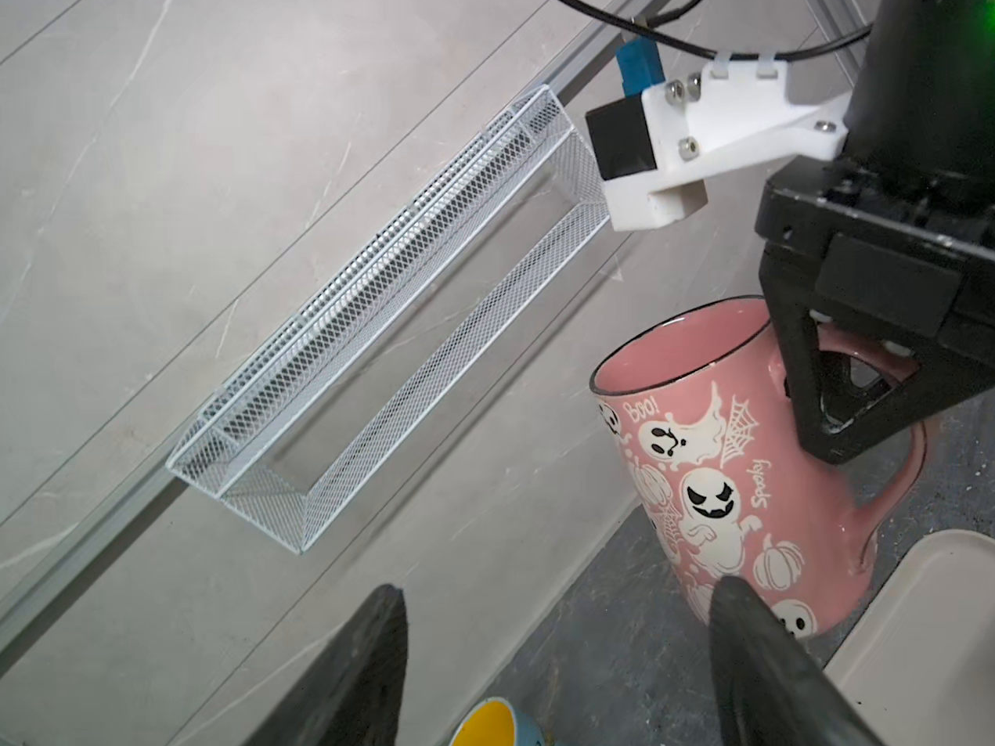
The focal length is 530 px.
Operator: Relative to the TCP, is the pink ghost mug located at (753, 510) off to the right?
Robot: Yes
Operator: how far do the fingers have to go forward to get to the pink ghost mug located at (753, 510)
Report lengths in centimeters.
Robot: About 8.2 centimeters.
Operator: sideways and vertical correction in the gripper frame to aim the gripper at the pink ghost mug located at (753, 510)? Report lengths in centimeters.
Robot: Right 7.5 centimeters, then down 6.0 centimeters.
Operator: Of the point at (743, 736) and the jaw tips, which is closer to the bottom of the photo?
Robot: The point at (743, 736).
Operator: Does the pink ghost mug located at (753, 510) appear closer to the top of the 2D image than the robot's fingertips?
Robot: Yes.
